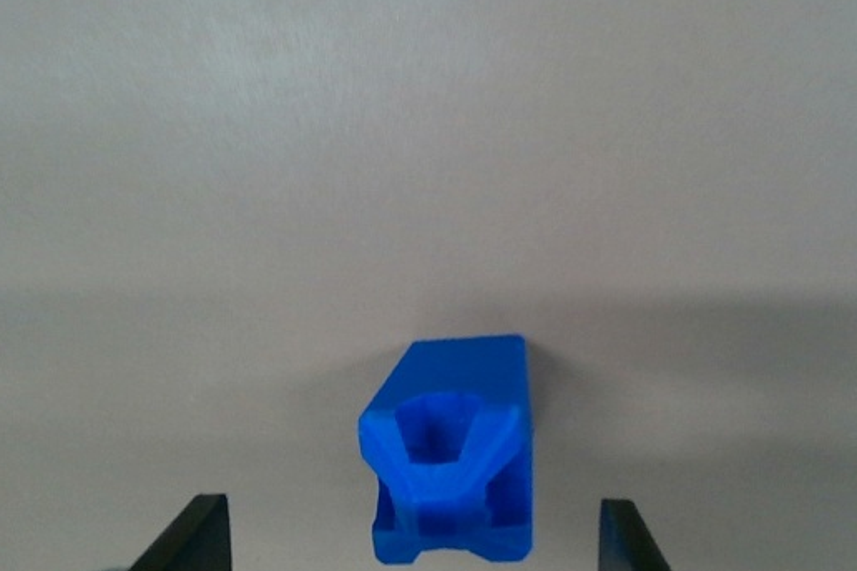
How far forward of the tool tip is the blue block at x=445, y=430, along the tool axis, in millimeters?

approx. 25 mm

